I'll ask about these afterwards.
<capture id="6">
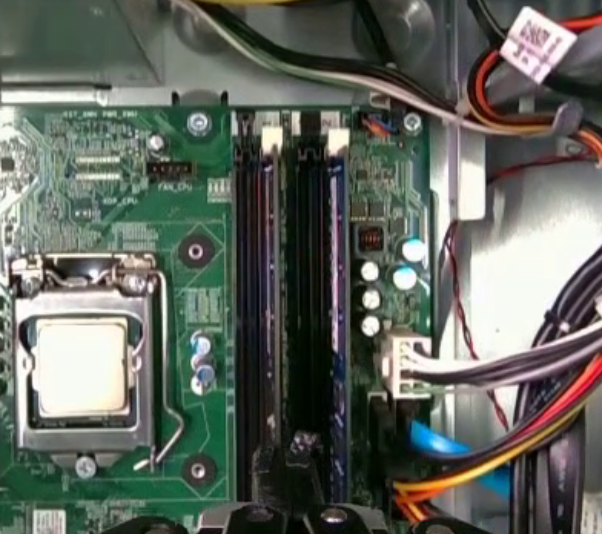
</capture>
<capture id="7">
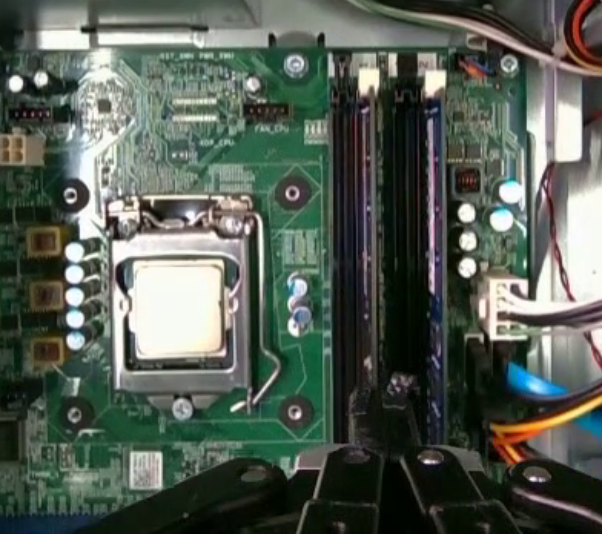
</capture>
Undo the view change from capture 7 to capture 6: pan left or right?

left

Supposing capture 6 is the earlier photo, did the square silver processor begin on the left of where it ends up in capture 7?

yes

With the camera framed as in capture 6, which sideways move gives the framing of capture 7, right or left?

left

